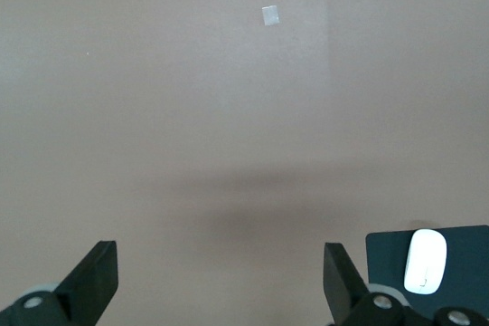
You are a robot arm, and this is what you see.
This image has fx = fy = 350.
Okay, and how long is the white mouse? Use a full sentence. The object referred to as the white mouse is roughly 10.7 cm long.
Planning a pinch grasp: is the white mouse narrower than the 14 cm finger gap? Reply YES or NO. YES
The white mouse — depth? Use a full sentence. Relative to the camera, the white mouse sits at a depth of 56.5 cm.
